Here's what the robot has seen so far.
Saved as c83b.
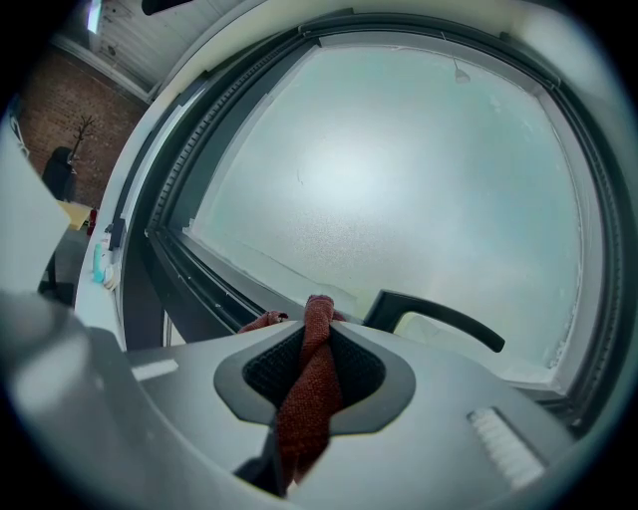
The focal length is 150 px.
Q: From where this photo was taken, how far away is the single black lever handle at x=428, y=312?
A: The camera is 4.0 inches from the single black lever handle at x=428, y=312.
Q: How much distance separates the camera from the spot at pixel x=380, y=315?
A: Depth: 4.5 inches.
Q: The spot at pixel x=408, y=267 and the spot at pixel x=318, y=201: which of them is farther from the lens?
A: Looks like the spot at pixel x=318, y=201.
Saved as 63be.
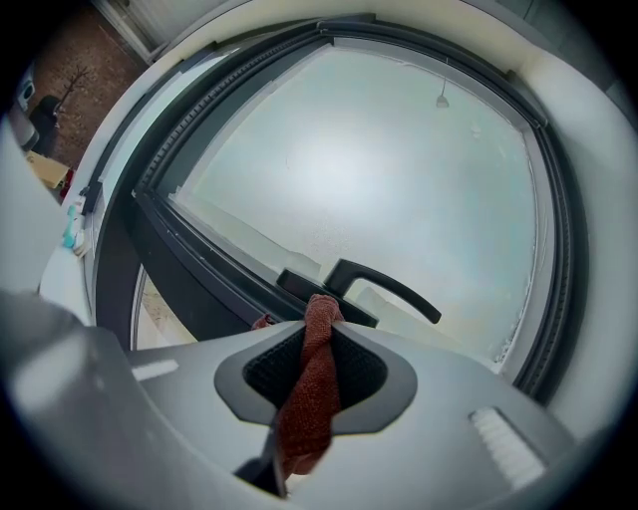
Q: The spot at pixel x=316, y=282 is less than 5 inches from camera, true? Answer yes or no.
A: no
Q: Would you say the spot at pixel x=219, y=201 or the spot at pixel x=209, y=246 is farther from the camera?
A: I think the spot at pixel x=219, y=201.
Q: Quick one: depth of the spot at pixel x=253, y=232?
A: 8.4 inches from the camera.
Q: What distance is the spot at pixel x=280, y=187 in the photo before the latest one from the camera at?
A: The camera is 8.3 inches from the spot at pixel x=280, y=187 in the photo before the latest one.
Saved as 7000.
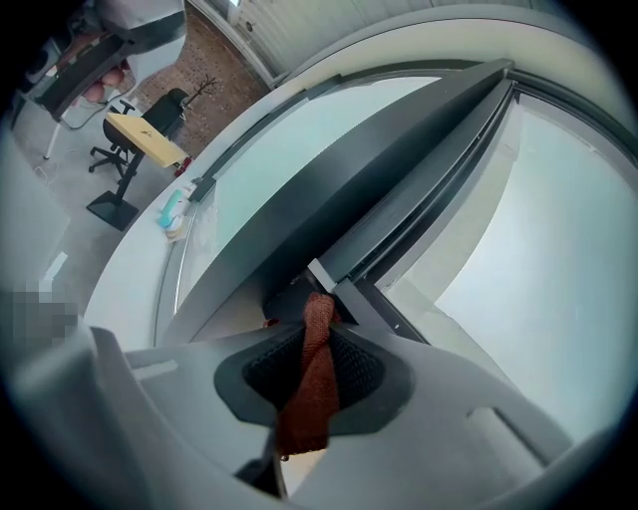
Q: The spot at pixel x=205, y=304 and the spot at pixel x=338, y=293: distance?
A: About 5.6 inches, straight-line.
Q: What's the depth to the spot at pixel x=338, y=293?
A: Estimated at 4.2 inches.
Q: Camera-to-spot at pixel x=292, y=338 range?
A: About 3.3 inches.
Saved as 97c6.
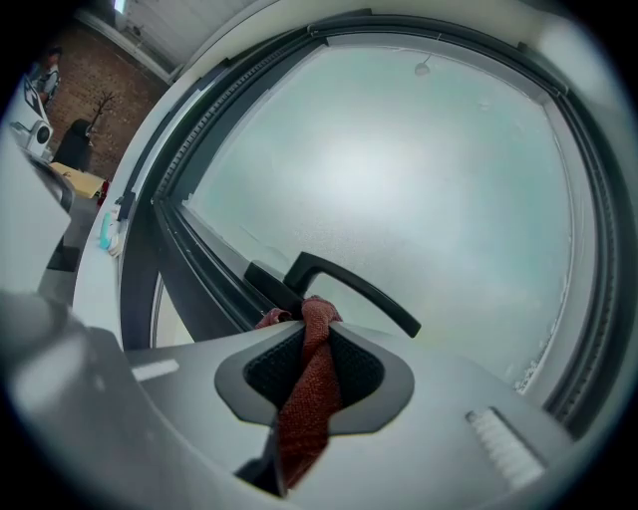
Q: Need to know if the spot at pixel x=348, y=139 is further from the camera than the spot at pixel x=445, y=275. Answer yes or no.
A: yes
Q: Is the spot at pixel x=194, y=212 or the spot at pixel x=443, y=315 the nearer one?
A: That's the spot at pixel x=443, y=315.
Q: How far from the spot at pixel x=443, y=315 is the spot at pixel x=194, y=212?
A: Around 18.7 inches, point to point.
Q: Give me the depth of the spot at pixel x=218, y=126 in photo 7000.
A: Roughly 82.1 inches.
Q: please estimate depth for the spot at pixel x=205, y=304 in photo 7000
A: Approximately 5.4 inches.
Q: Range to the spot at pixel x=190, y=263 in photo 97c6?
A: Around 5.6 inches.
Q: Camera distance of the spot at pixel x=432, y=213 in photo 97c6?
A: Close to 5.7 inches.
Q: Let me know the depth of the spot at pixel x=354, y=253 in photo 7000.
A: Maybe 4.4 inches.
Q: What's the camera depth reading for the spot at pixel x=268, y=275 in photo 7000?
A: The camera is 5.1 inches from the spot at pixel x=268, y=275 in photo 7000.
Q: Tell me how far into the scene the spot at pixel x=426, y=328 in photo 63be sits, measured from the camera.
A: I'd estimate 6.5 inches.
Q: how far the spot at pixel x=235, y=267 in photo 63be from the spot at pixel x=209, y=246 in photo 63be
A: Straight line: 1.8 inches.
